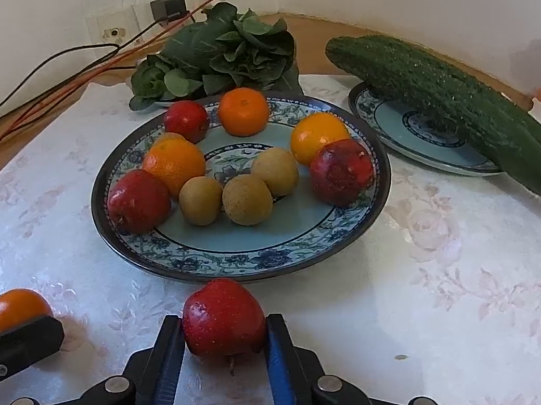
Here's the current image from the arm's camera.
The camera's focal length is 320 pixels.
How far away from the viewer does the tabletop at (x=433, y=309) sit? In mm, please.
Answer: Maybe 120 mm.
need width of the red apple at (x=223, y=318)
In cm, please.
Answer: 2.9 cm wide.
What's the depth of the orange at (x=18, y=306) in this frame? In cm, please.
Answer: The orange at (x=18, y=306) sits about 12.3 cm away.
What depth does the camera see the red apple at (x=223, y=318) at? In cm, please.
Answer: It's about 10.6 cm away.
